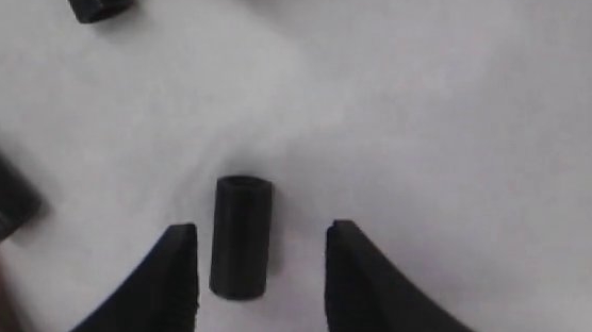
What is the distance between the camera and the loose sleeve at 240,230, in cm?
The z-distance from the camera to the loose sleeve at 240,230 is 16.2cm.
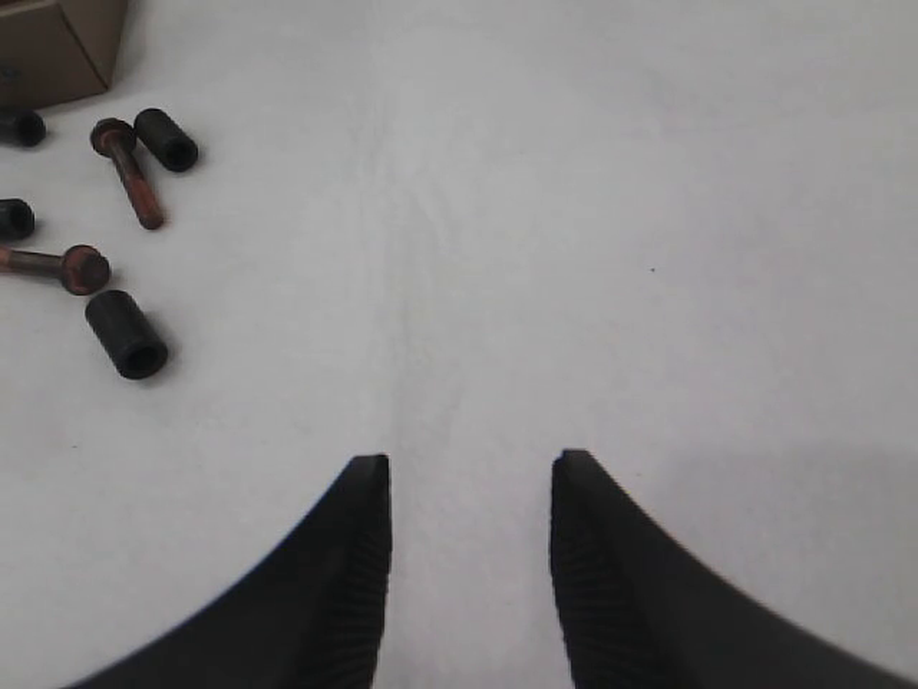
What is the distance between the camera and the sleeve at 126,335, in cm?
The z-distance from the camera to the sleeve at 126,335 is 25.1cm.
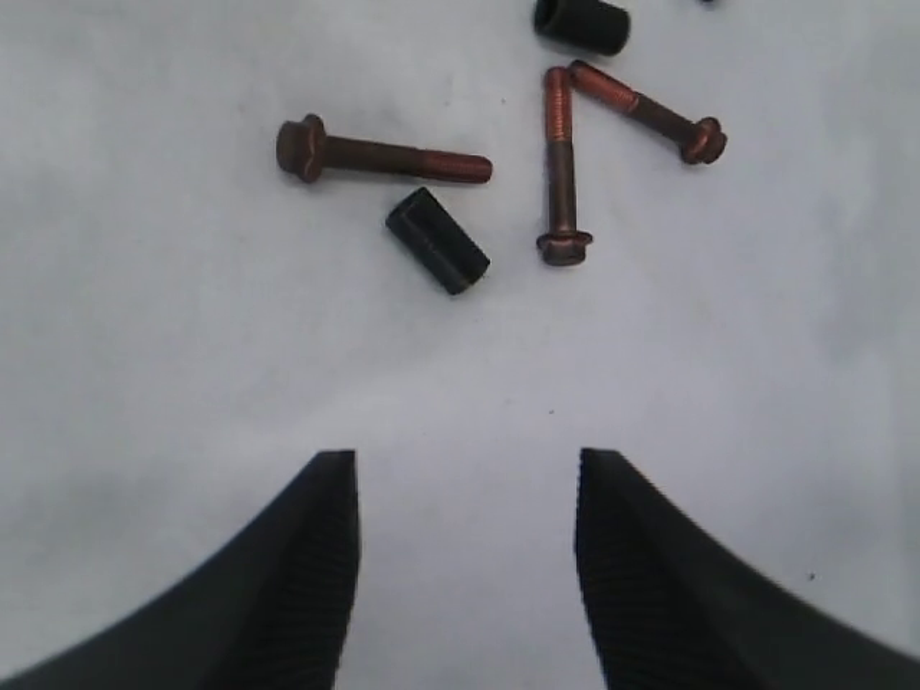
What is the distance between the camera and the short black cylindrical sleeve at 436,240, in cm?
The z-distance from the camera to the short black cylindrical sleeve at 436,240 is 22.4cm.
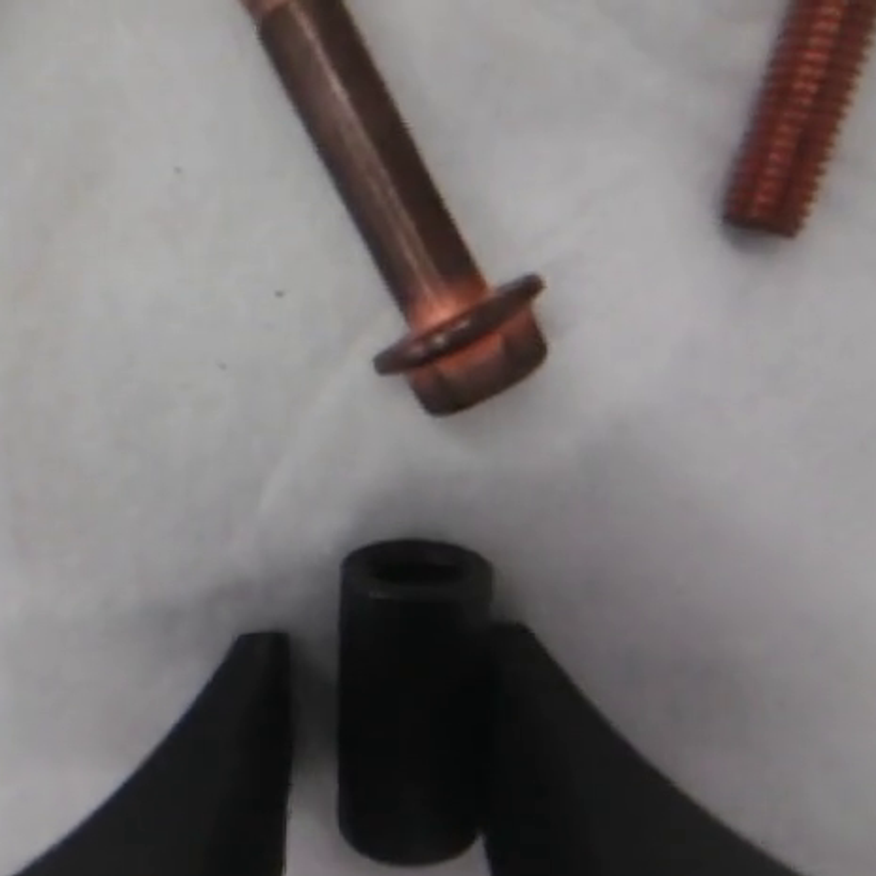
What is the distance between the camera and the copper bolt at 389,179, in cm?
The z-distance from the camera to the copper bolt at 389,179 is 9.4cm.
